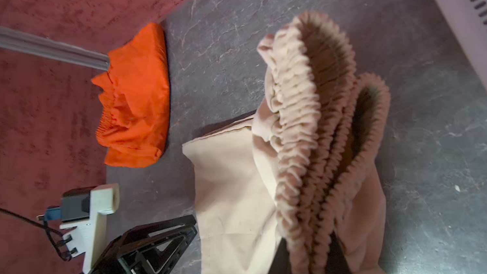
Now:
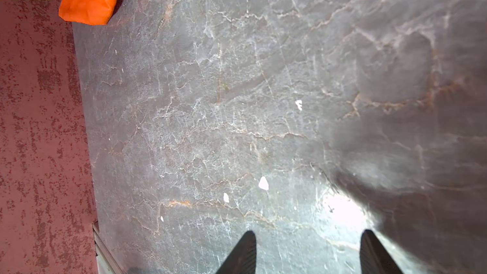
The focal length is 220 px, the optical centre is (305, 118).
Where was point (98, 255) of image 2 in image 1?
out of view
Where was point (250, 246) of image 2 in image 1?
on the gripper
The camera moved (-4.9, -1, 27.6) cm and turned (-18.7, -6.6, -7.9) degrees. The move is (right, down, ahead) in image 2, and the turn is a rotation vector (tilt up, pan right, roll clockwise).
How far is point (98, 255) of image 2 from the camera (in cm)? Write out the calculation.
Match in image 1: out of view, so can't triangulate
Estimated depth ≈ 51.1 cm
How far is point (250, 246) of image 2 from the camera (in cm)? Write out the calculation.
Match in image 1: it moves with the camera, so can't triangulate
Estimated depth ≈ 8.6 cm
